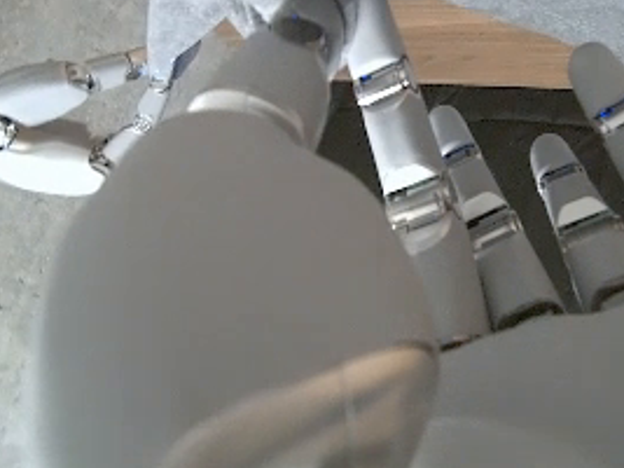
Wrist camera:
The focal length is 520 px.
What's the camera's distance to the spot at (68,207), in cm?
The spot at (68,207) sits about 100.4 cm away.
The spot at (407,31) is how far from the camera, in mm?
That's 703 mm.
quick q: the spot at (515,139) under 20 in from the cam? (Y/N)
N
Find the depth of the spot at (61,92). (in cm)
The camera is 39.8 cm from the spot at (61,92).
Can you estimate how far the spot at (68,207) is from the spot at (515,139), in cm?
Close to 78.4 cm.
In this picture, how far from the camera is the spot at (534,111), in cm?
I'd estimate 71.4 cm.
